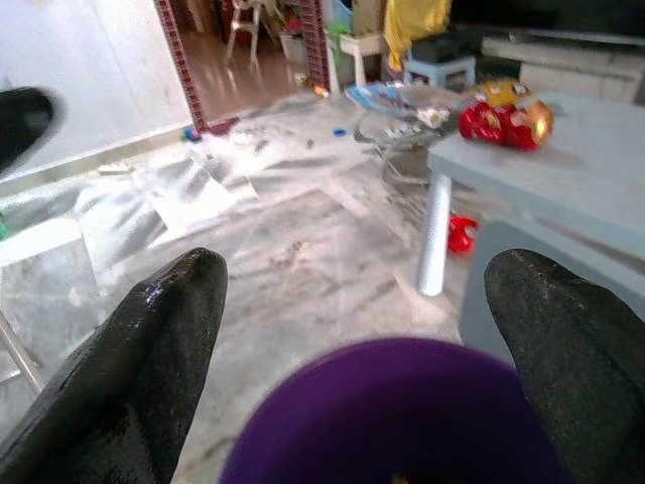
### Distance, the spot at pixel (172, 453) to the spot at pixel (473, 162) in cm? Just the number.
85.4

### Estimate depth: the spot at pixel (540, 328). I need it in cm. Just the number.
8.0

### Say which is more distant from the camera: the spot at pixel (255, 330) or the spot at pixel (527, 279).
spot at pixel (255, 330)

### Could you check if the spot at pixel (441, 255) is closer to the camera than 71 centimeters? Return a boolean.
False

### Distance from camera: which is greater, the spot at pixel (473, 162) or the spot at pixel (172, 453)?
spot at pixel (473, 162)

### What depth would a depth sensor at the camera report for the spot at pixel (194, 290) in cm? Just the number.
8.0

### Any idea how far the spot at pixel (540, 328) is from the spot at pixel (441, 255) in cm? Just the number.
101.5

